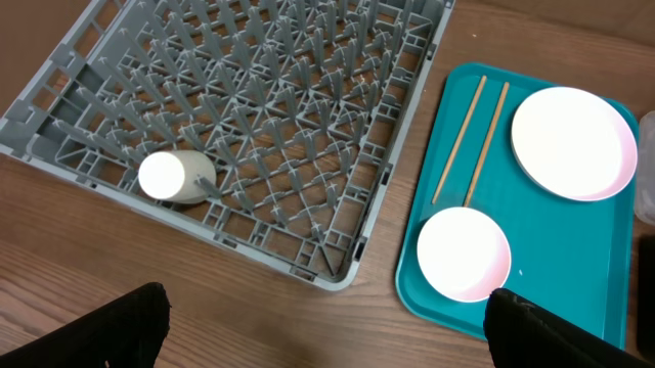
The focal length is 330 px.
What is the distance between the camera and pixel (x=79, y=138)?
approx. 0.461 meters
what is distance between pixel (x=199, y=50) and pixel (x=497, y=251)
approx. 0.549 meters
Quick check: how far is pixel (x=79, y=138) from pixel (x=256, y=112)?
approx. 0.248 meters
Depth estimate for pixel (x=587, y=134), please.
approx. 0.516 meters
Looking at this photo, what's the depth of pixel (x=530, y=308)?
approx. 0.079 meters
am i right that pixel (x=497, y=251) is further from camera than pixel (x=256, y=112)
no
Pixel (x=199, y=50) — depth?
approx. 0.549 meters
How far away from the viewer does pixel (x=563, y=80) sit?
approx. 0.557 meters
